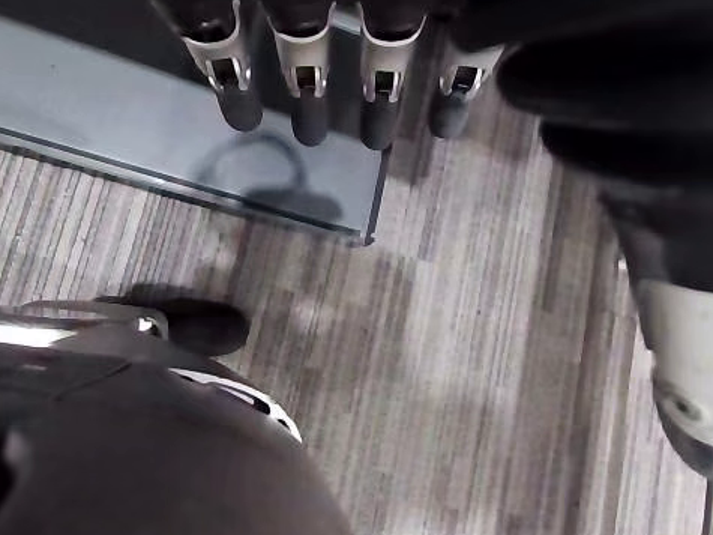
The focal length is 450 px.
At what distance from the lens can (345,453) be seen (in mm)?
617

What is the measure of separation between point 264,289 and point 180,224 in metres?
0.131

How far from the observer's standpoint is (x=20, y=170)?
516mm

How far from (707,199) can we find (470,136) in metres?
0.684

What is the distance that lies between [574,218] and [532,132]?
0.160m

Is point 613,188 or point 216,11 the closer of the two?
point 613,188

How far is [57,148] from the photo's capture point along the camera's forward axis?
401 mm

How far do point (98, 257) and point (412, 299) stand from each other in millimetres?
404

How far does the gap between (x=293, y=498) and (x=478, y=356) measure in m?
0.597

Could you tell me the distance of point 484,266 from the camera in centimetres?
69.7

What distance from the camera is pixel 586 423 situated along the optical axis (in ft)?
2.420

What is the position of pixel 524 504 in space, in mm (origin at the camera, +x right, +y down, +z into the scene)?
(251, 351, 695)

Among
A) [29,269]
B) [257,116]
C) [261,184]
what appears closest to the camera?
[257,116]

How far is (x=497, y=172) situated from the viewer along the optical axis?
0.718 meters

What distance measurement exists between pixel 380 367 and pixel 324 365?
0.079 meters

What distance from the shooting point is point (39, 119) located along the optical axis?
39.7 centimetres

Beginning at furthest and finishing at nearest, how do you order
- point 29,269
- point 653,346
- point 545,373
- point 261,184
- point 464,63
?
point 545,373
point 29,269
point 261,184
point 464,63
point 653,346

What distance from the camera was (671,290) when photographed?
0.083m

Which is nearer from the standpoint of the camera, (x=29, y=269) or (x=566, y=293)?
(x=29, y=269)

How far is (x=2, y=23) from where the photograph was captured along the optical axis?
1.279ft

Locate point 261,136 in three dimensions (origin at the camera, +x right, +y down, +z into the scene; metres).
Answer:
(-0.095, -0.133, 0.456)

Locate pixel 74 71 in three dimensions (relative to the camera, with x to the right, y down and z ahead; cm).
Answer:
(-25.4, -17.7, 40.7)
